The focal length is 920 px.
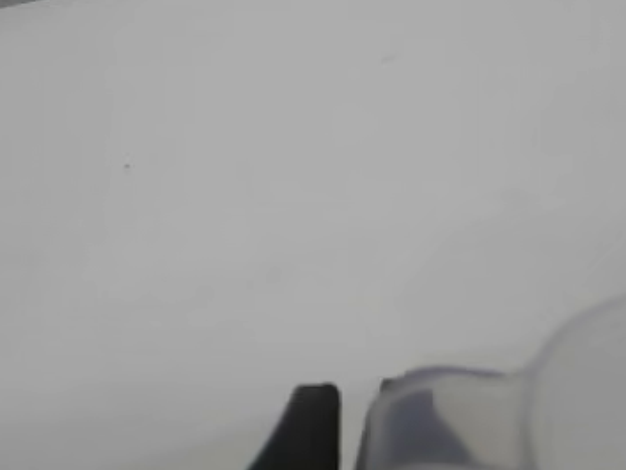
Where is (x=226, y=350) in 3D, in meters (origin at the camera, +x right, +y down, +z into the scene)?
(-0.021, 0.027, 0.218)

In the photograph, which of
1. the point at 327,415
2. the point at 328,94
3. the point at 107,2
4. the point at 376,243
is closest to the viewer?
the point at 327,415

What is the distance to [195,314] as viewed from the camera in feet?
0.746

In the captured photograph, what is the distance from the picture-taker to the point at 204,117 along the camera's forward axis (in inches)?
11.23

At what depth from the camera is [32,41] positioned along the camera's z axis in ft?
1.079

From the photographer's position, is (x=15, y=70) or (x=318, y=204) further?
(x=15, y=70)

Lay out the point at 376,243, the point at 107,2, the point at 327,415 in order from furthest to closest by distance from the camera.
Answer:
the point at 107,2 → the point at 376,243 → the point at 327,415

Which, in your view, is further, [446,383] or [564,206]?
[564,206]

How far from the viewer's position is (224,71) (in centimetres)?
30.3

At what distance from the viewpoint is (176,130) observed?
0.926 feet

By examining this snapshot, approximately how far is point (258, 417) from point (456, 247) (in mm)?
68

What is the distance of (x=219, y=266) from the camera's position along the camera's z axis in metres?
0.239

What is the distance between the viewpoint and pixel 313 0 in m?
0.330

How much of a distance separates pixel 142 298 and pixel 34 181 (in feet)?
0.205

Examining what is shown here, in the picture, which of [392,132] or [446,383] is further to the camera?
[392,132]

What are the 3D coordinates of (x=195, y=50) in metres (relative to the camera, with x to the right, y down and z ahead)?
(-0.039, -0.063, 0.314)

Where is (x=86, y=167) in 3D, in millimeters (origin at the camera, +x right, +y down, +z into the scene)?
(-67, -20, 274)

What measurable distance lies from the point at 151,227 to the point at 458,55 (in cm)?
11.5

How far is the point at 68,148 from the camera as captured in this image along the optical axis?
282 millimetres

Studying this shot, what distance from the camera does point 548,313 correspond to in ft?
0.704

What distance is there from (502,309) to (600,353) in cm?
2.5

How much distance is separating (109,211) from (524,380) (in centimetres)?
12.5

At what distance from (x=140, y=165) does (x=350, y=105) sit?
0.066 m
